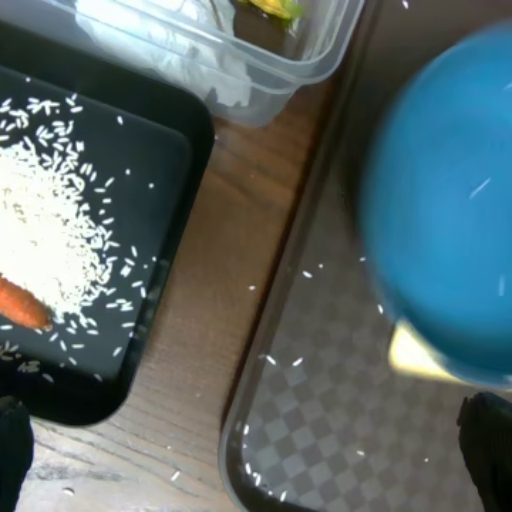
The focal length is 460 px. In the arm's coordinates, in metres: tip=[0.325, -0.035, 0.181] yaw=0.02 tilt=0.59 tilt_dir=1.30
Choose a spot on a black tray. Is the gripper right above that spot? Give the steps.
Black tray: pixel (158, 144)
Spot straight below the gripper: (180, 344)
Offset right in the image ≈ -0.017 m
Offset up in the image ≈ 0.122 m
Image right, in the arm's axes = (cos(yaw), sin(yaw)) = (cos(0.02), sin(0.02)) = (1.000, 0.020)
Image up, in the arm's axes = (-sin(yaw), cos(yaw)) = (-0.020, 1.000)
Move = offset right · image right + offset up · image up = -0.017 · (1.000, 0.020) + 0.122 · (-0.020, 1.000) = (-0.019, 0.122) m
New position = tip + move = (0.325, -0.035) + (-0.019, 0.122) = (0.306, 0.087) m
Length of the move = √((-0.019)² + 0.122²) = 0.123 m
Lined up (within 0.02 m)? 0.123 ≥ 0.02, so no
